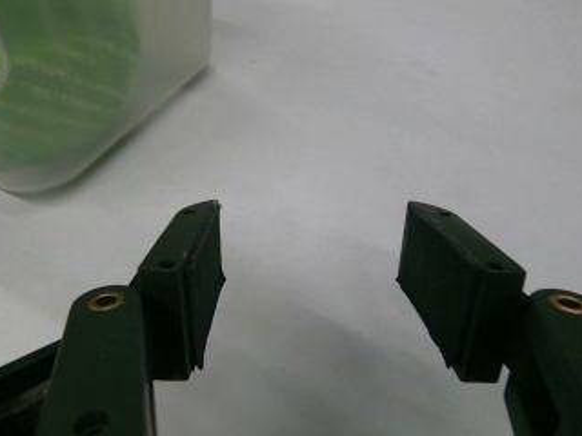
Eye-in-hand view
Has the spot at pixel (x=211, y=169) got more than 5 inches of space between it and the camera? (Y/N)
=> Y
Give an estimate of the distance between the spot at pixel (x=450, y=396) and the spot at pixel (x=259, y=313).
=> Approximately 2.4 inches
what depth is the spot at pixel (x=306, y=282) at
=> Approximately 5.3 inches
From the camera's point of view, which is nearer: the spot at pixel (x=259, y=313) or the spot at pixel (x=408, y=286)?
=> The spot at pixel (x=408, y=286)
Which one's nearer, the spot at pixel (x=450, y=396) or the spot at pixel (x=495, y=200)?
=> The spot at pixel (x=450, y=396)
